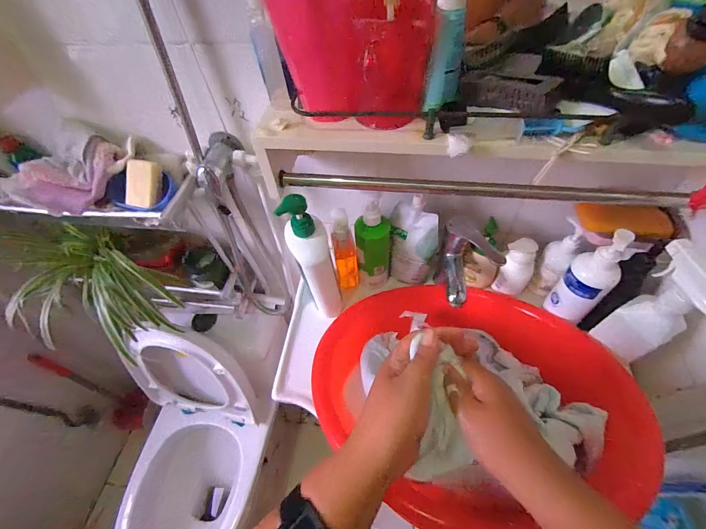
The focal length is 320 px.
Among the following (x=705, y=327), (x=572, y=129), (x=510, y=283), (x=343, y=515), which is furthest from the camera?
(x=510, y=283)

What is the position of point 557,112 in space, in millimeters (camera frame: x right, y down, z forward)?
(224, -167, 350)

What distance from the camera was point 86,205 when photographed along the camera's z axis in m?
0.488

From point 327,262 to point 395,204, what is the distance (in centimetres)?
15.1

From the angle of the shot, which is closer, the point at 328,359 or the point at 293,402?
the point at 328,359

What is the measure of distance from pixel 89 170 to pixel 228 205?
208 mm

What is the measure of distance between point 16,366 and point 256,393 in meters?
0.666

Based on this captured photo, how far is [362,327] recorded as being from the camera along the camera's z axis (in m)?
0.542

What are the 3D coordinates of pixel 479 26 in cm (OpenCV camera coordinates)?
(27.5, -52.0, 69.4)

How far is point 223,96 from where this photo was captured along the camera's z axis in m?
0.462

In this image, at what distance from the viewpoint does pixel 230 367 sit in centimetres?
77.0

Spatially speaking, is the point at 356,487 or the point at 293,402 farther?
the point at 293,402

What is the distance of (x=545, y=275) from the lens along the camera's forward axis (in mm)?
587

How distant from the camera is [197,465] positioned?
1.018m

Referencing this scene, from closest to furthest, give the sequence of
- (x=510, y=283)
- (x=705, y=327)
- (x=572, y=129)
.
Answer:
(x=572, y=129) < (x=705, y=327) < (x=510, y=283)

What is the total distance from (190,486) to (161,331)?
2.183 ft

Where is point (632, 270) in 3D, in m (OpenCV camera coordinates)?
(0.420, 0.010, 0.479)

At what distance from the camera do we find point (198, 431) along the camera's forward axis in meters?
1.024

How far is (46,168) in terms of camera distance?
0.511m

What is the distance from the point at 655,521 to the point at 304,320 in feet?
2.840

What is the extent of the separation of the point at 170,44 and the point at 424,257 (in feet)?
1.575

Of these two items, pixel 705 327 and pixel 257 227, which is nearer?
pixel 705 327

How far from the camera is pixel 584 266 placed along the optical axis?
0.482 meters
